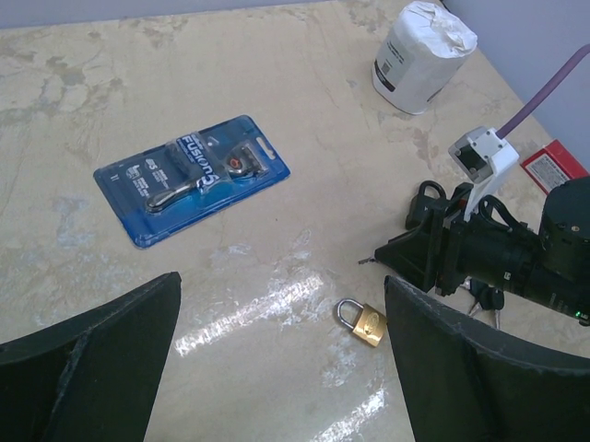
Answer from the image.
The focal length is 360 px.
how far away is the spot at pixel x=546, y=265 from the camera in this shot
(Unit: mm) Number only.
270
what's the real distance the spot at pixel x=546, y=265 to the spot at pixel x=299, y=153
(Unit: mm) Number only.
298
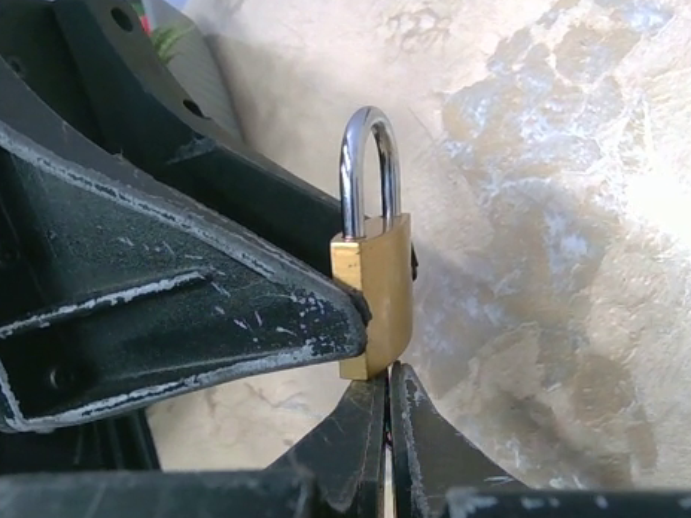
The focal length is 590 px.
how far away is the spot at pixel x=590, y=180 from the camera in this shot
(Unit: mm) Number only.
170
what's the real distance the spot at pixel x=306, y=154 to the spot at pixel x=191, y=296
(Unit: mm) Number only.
205
